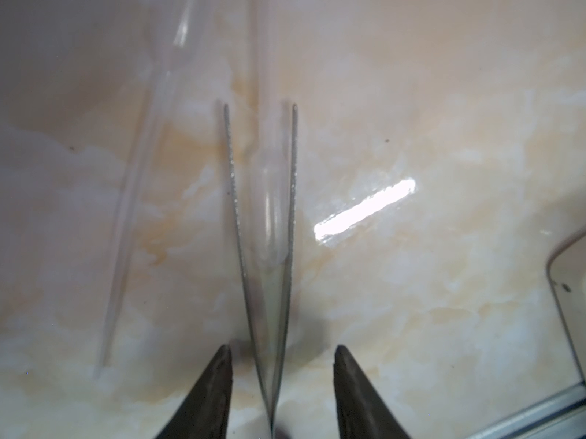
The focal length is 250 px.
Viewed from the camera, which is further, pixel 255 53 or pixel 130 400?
pixel 130 400

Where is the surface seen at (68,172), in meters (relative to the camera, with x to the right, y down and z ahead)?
(-0.068, -0.013, 0.071)

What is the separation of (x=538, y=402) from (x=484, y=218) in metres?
0.112

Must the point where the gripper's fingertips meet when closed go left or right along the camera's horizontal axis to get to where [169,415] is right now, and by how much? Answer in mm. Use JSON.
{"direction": "left", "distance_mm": 47}

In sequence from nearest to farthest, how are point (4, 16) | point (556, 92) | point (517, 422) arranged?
point (4, 16)
point (556, 92)
point (517, 422)

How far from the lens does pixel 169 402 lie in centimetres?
10.1

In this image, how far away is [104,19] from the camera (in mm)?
63

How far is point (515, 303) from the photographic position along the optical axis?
0.372ft

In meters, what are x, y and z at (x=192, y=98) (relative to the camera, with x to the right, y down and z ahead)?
(-0.030, -0.033, 0.071)

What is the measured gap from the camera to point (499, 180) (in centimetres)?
9.5

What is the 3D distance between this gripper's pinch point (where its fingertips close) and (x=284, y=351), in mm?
8

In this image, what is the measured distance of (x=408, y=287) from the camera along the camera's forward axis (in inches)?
4.03

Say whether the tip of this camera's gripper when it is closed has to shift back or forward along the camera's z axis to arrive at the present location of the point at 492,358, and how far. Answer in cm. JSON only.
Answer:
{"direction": "forward", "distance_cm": 2.7}

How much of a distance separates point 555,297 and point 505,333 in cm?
2.5

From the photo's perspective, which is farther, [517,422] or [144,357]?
[517,422]

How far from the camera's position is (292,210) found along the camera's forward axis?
0.085 meters

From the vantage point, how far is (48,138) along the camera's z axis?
0.068 m

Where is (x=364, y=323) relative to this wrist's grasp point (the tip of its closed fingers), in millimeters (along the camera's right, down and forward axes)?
(35, -10, 10)

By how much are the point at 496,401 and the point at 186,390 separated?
0.152m

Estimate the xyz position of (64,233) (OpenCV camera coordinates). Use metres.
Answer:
(-0.074, 0.004, 0.076)

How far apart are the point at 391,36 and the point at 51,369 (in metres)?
0.160

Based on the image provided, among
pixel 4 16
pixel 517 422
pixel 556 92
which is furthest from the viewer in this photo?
pixel 517 422

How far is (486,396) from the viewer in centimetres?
12.9

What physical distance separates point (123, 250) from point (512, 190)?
14.2cm

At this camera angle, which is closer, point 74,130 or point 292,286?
point 74,130

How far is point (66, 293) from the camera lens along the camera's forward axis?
0.267 feet
